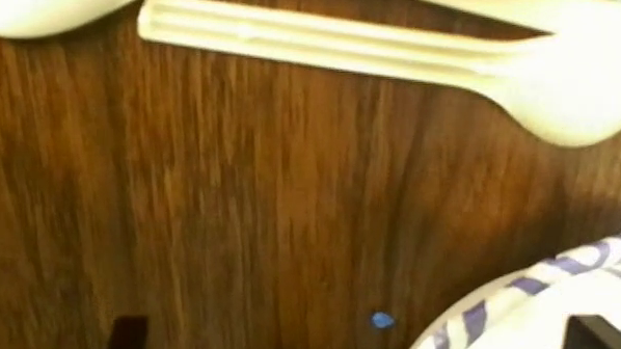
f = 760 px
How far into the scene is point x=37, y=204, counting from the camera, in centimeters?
I'd say 16.9cm.
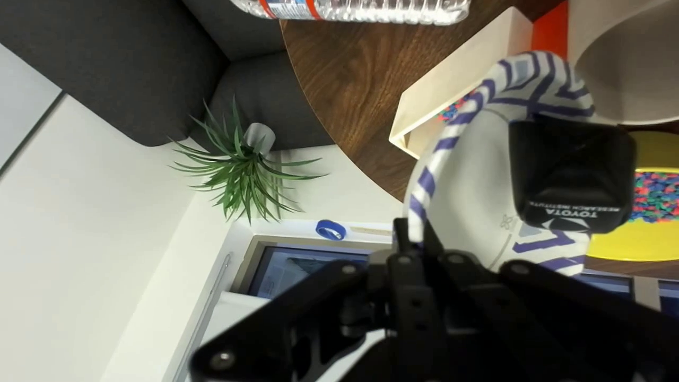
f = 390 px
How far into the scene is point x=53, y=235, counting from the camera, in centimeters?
I'd say 100.6cm.
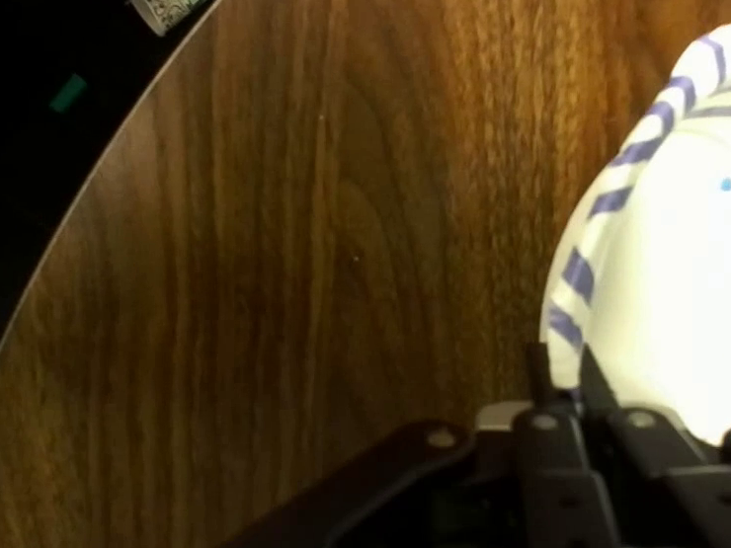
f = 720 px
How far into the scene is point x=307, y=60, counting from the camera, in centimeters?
I'd say 19.6cm.
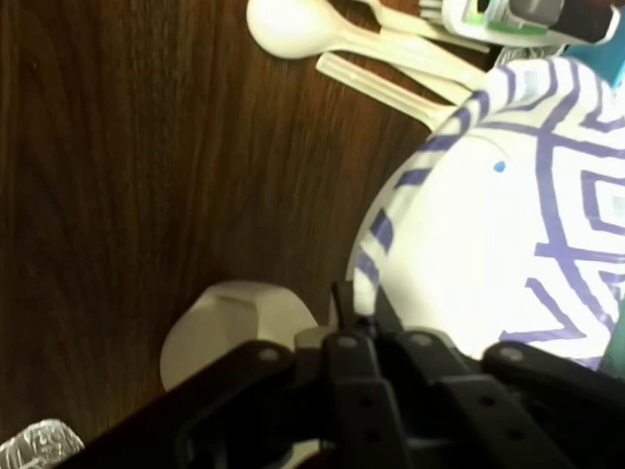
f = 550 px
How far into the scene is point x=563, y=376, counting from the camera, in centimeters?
I'd say 11.8cm.
